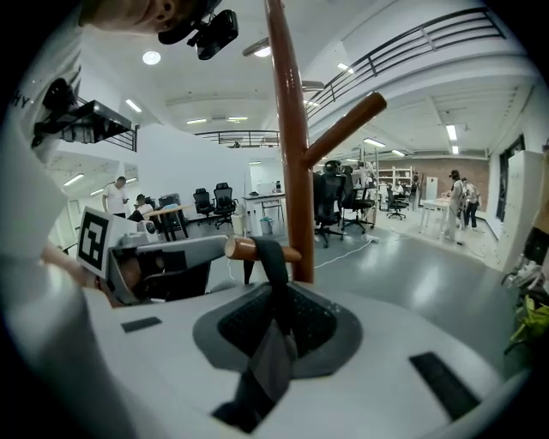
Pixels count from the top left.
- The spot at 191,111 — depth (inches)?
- Its depth is about 207.0 inches.
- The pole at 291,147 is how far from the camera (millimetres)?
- 122 millimetres, roughly.
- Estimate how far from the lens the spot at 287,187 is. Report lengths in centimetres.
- About 13.6 centimetres from the camera.
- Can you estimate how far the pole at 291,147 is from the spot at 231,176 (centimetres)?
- 479.8 centimetres
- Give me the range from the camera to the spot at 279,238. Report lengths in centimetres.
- 233.7 centimetres.
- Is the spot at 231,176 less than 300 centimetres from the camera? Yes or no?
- no
